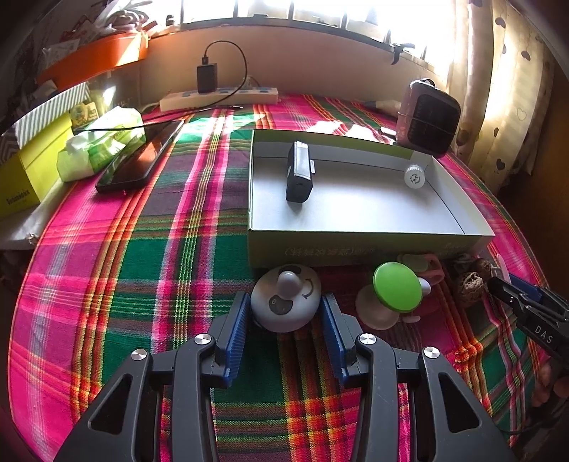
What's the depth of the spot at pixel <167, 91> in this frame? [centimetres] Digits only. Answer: 41.4
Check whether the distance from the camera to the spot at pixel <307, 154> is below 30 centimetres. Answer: Yes.
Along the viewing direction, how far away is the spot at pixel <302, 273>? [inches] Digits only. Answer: 4.7
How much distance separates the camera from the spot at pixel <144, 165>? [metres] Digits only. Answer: 0.205
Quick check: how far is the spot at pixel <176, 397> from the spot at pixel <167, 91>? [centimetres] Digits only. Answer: 63.4
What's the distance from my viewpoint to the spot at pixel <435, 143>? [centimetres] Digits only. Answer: 29.2
